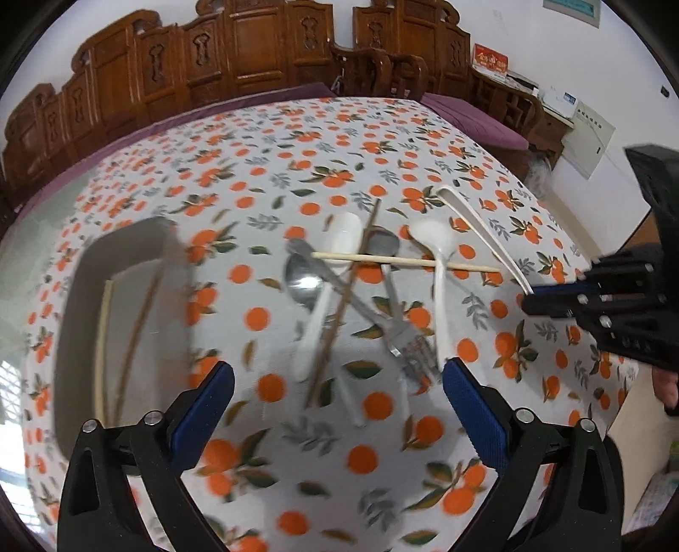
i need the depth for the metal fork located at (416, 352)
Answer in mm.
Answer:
It's 191 mm away.
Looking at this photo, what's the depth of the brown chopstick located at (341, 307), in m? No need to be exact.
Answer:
0.21 m.
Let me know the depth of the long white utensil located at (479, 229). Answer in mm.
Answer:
I'd estimate 158 mm.
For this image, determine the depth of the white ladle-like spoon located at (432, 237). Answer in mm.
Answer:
Maybe 239 mm.
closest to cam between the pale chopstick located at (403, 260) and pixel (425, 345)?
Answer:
Pixel (425, 345), I think.
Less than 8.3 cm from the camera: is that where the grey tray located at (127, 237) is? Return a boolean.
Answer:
False
